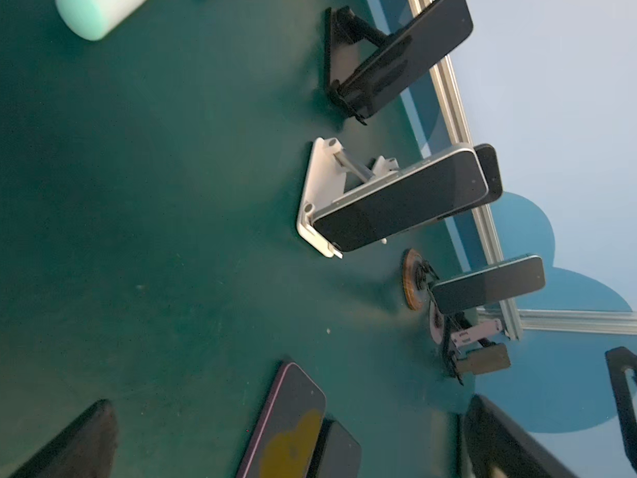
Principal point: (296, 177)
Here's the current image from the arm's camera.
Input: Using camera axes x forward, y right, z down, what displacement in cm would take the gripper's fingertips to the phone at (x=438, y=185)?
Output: (19.5, 12.4, -7.2)
